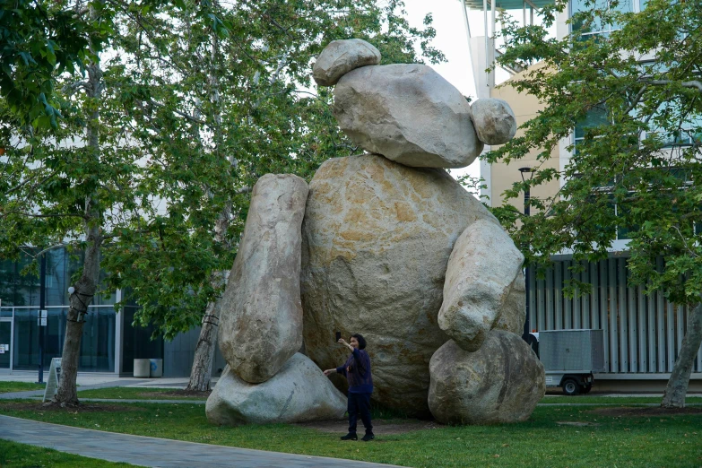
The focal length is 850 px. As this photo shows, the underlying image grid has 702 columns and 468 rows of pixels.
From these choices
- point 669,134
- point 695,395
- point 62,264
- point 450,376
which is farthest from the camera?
point 62,264

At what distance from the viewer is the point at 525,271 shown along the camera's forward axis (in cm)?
2709

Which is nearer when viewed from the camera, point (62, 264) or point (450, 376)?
point (450, 376)

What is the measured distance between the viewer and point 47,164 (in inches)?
498

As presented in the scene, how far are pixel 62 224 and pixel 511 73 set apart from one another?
51.3ft

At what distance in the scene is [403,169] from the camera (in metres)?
11.4

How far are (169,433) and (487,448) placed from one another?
4036mm

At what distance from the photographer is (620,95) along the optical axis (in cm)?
1382

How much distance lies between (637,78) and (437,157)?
488 centimetres

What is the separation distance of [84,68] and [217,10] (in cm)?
381

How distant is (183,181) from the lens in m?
13.5

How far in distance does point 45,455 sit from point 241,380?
10.1 feet

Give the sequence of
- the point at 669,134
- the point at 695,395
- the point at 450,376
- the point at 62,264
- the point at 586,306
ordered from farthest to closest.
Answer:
the point at 62,264 → the point at 586,306 → the point at 695,395 → the point at 669,134 → the point at 450,376

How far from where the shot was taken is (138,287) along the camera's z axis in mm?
13898

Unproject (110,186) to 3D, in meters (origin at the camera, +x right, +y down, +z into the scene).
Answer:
(-4.24, -0.85, 15.05)

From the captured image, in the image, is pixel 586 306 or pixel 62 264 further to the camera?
pixel 62 264

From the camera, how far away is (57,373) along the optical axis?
1689 cm

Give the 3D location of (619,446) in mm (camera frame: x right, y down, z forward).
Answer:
(2855, 2260, 9055)

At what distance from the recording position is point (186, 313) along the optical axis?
14398 millimetres

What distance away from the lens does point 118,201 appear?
1358cm

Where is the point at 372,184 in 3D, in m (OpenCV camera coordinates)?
(0.28, -0.66, 11.26)

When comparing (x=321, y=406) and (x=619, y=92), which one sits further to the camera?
(x=619, y=92)

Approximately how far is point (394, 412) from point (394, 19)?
14.2 metres
